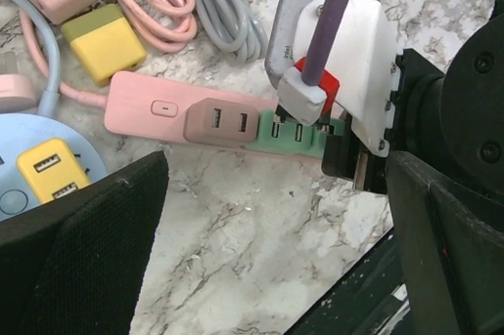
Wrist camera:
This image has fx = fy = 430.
Sorting the image centre and the plug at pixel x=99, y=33 by x descending, which comes first, the centre or the object?
the centre
Of the gripper's right or left sides in the wrist camera view, which one lacks the plug?
right
In top-left-origin pixel coordinates, is the y of the pink power strip minus the y of the plug negative or positive?
positive
Should the gripper head left in the camera's view if it wants to get sideways closer to the pink power strip?
yes
